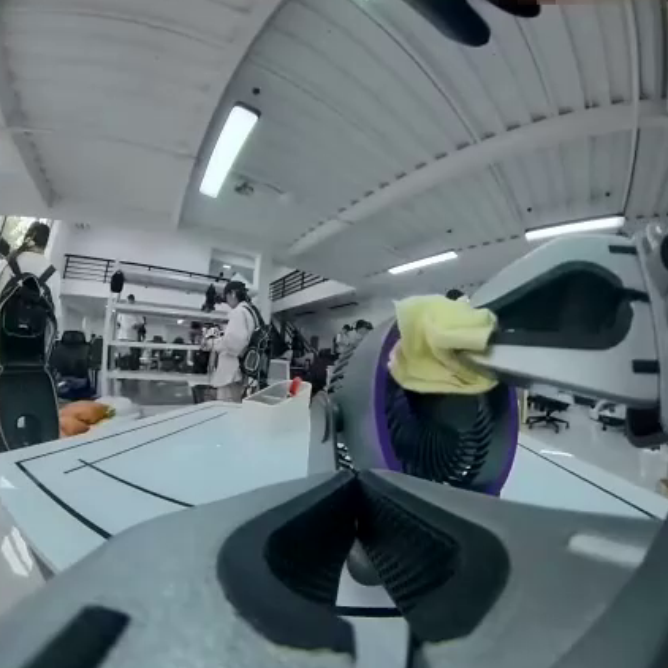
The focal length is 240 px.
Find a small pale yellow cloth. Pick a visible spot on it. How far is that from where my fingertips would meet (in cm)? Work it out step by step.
Where the fingertips would meet: pixel (373, 462), depth: about 11.0 cm
Small pale yellow cloth: pixel (439, 326), depth: about 12.8 cm
Ahead = object depth - fingertip depth = 12.8 - 11.0 = 1.8 cm
Right of the fingertips: about 3.7 cm
Down from the fingertips: about -6.8 cm
Straight-line distance = sqrt(ahead^2 + right^2 + down^2) = sqrt(1.8^2 + 3.7^2 + (-6.8)^2) = 7.9 cm
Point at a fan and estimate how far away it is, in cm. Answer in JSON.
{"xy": [382, 417], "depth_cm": 12.2}
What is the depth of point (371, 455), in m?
0.121
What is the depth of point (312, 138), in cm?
172.6
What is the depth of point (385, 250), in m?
4.033
